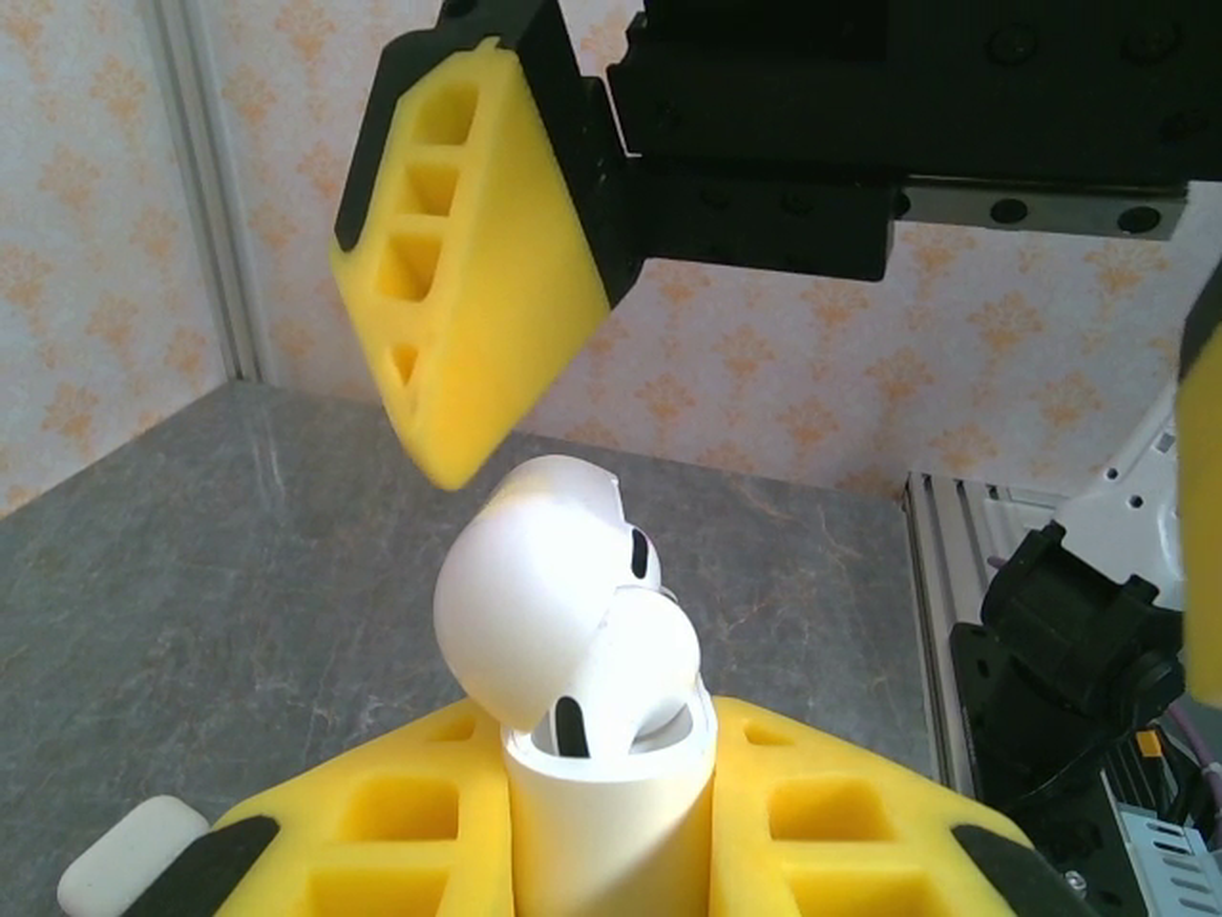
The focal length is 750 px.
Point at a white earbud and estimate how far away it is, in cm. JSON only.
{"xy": [638, 673], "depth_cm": 7.1}
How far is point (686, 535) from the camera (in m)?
0.620
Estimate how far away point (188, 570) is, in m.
0.551
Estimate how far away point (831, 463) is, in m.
0.739
